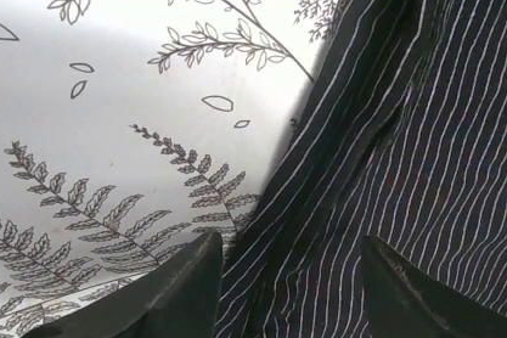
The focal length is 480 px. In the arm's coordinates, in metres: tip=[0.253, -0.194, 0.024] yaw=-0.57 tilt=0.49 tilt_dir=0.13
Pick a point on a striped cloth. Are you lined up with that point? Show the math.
Striped cloth: pixel (500, 107)
Going straight down, the gripper lands at: (280, 229)
Error right in the picture: about 0.073 m
Error up in the picture: about 0.035 m
Picture right, in the arm's axes = (cos(yaw), sin(yaw)) = (cos(-0.57), sin(-0.57)) = (0.842, -0.540)
Picture up, in the arm's axes = (-sin(yaw), cos(yaw)) = (0.540, 0.842)
Move = error right * picture right + error up * picture up = 0.073 * (0.842, -0.540) + 0.035 * (0.540, 0.842) = (0.080, -0.010) m
Target = tip + move = (0.253, -0.194) + (0.080, -0.010) = (0.333, -0.204) m
Length of the move = sqrt(0.080^2 + (-0.010)^2) = 0.081 m
Lined up (within 0.02 m)? 0.081 >= 0.02, so no
